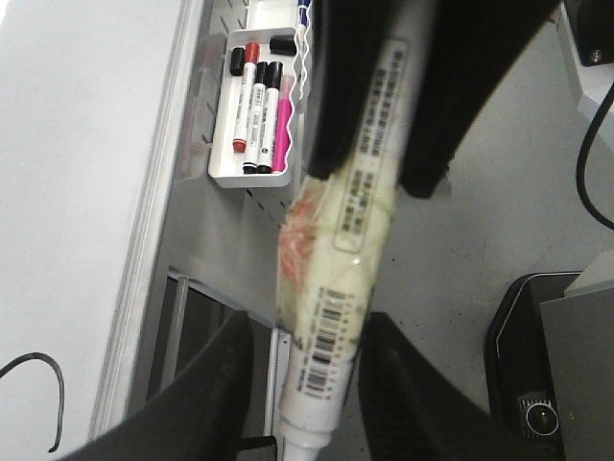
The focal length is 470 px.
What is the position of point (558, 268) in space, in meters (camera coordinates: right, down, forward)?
(0.535, 0.121, 1.017)

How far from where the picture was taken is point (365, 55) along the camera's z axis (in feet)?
0.27

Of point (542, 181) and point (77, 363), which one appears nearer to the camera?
point (77, 363)

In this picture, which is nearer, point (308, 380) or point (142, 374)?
point (308, 380)

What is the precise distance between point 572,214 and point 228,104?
2.828 ft

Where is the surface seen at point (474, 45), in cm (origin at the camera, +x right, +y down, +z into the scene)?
(2.8, -2.8, 8.1)

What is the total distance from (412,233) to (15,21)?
0.96 metres

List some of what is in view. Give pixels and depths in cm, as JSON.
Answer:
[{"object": "tray", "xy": [254, 107], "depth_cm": 51.7}, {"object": "marker", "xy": [285, 123], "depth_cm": 50.2}, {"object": "black box", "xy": [537, 356], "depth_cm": 84.2}]

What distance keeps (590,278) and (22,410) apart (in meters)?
0.82

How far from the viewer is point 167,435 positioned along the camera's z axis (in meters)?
0.07

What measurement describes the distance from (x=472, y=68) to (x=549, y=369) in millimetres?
898

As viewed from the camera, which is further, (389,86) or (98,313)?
(98,313)

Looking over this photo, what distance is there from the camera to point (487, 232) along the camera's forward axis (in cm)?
108.5

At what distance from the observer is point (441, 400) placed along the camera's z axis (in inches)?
3.07

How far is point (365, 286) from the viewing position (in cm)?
9.8

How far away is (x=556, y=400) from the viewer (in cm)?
77.9

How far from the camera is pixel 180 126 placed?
35.2 centimetres

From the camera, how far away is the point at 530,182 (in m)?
1.11
